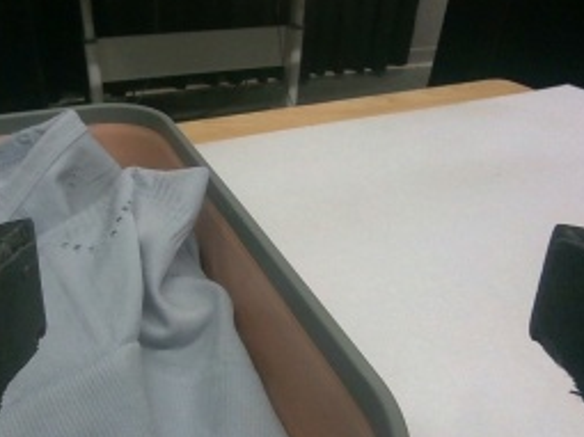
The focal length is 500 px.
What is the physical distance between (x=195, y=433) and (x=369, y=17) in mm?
2575

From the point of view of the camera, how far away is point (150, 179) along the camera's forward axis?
8.89 inches

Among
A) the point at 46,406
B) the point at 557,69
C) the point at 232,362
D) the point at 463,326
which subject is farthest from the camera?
the point at 557,69

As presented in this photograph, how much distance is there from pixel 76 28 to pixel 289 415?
173.2 cm

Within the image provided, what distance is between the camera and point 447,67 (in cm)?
162.7

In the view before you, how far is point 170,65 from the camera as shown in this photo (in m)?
1.769

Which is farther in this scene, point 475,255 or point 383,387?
point 475,255

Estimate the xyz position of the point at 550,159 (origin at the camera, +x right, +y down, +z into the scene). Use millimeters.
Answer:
(239, -55, 490)

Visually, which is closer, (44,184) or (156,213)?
(156,213)

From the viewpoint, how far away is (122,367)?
0.548 ft

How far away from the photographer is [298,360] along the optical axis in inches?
6.71

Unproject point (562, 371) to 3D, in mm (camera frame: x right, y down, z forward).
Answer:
(138, 79, 269)

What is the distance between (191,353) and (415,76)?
276.2cm

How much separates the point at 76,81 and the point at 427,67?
1.931 meters

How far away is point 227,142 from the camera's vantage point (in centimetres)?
46.5

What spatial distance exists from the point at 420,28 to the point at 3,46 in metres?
2.083

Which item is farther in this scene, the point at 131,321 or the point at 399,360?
the point at 399,360

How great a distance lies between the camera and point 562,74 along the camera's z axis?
1225mm

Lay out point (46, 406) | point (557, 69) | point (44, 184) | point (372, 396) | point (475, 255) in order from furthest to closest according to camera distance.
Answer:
point (557, 69) → point (475, 255) → point (44, 184) → point (46, 406) → point (372, 396)

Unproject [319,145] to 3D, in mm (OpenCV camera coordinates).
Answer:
(24, -69, 476)

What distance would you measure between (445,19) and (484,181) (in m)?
1.338

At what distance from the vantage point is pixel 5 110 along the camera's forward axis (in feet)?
5.347

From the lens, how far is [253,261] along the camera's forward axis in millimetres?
195
